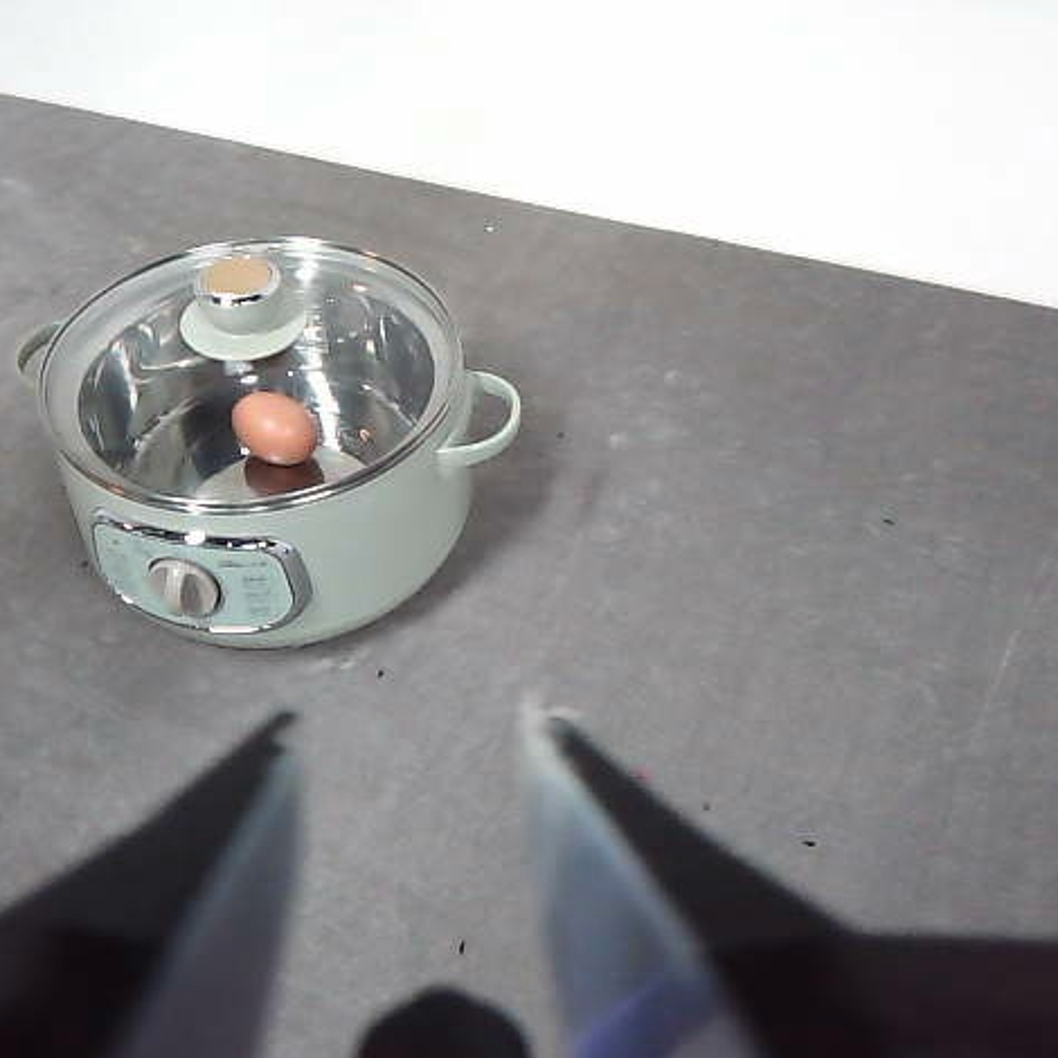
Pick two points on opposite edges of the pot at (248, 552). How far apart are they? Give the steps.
Physical span: about 22.6 cm
Edge pixels: (74, 511), (463, 369)
Apparent span = sqrt((463 - 74)^2 + (511 - 369)^2) = 414 px
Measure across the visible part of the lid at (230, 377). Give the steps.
Physical span: about 23.5 cm
Edge pixels: (43, 409), (456, 340)
Apparent span = sqrt((456 - 43)^2 + (409 - 340)^2) = 419 px
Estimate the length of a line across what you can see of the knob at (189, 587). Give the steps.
Physical span: about 3.3 cm
Edge pixels: (154, 587), (217, 587)
Apparent span = 217 - 154 = 63 px
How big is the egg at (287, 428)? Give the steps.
Physical span: about 4.9 cm
Edge pixels: (235, 428), (316, 428)
Apparent span = 316 - 235 = 81 px
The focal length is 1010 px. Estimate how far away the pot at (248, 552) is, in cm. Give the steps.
Depth = focal length * physical span / apparent span = 1010 * 22.6 / 414 = 55.1 cm
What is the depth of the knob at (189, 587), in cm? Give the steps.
Depth = focal length * physical span / apparent span = 1010 * 3.3 / 63 = 52.9 cm
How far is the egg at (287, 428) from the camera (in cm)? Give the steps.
Depth = focal length * physical span / apparent span = 1010 * 4.9 / 81 = 61.1 cm
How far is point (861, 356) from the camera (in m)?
0.77
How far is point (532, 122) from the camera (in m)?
0.88
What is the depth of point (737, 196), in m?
0.85
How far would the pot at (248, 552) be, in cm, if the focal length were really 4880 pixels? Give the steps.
Depth = focal length * physical span / apparent span = 4880 * 22.6 / 414 = 266.4 cm
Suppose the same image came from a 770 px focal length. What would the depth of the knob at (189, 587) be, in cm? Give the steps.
Depth = focal length * physical span / apparent span = 770 * 3.3 / 63 = 40.3 cm
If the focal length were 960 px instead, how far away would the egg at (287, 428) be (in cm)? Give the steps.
Depth = focal length * physical span / apparent span = 960 * 4.9 / 81 = 58.1 cm
